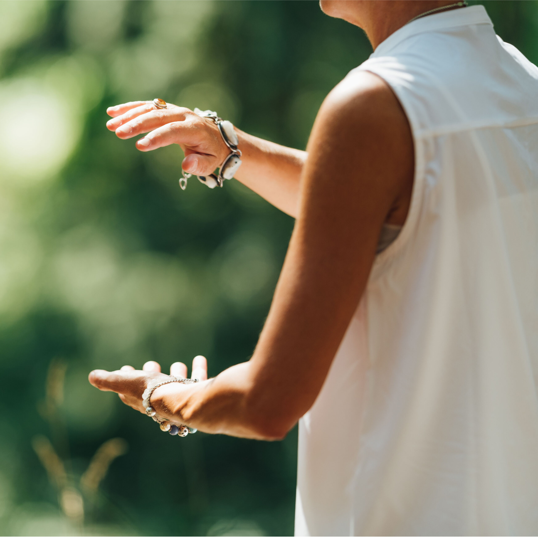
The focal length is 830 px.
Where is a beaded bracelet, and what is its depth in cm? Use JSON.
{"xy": [160, 419], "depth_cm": 71.9}
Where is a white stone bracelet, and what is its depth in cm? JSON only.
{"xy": [227, 162], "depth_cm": 88.6}
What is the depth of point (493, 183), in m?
0.598
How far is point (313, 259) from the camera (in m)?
0.566
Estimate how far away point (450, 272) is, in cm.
59.6
